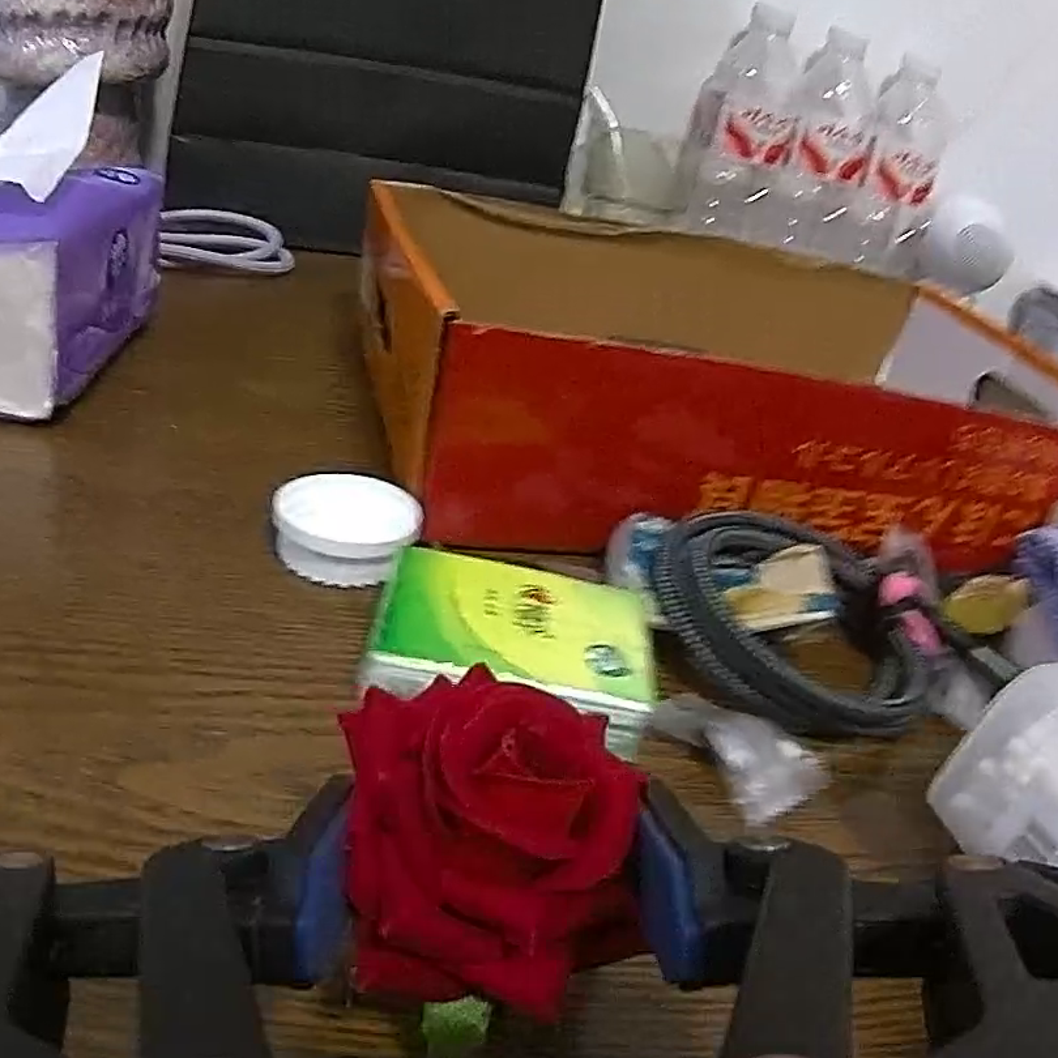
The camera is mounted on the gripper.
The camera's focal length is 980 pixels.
How far does the red rose located at (493, 807) lie from the point of view of this shot?
[1] 242 mm [2] 133 mm
Answer: [2] 133 mm
How far does the white cap located at (341, 530) lie from the point of view of this shot?
[1] 64 mm [2] 262 mm [3] 129 mm
Answer: [2] 262 mm
How far does the cardboard box located at (566, 378) lie from the point of view of this shot?
[1] 158 mm [2] 53 mm [3] 271 mm [4] 92 mm
Answer: [3] 271 mm
19 mm: is the white cap located at (341, 530) wider than that?
[1] Yes [2] No
Answer: [1] Yes
